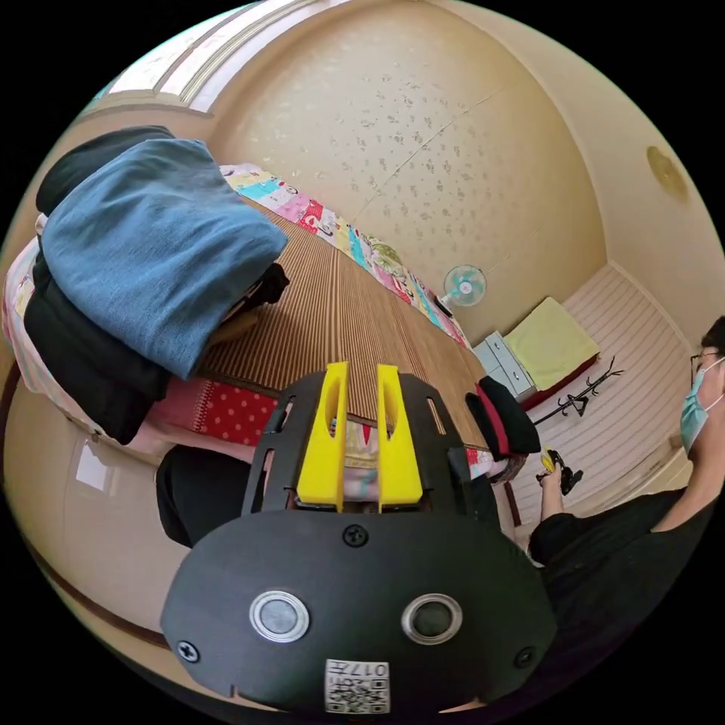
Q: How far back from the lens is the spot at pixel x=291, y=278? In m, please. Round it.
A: 0.64 metres
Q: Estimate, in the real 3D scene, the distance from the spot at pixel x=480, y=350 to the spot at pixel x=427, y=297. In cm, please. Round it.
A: 149 centimetres
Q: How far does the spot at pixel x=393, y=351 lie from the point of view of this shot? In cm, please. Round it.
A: 82 centimetres
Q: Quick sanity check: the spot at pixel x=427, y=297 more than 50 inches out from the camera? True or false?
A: true
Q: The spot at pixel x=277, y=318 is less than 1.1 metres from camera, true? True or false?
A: true
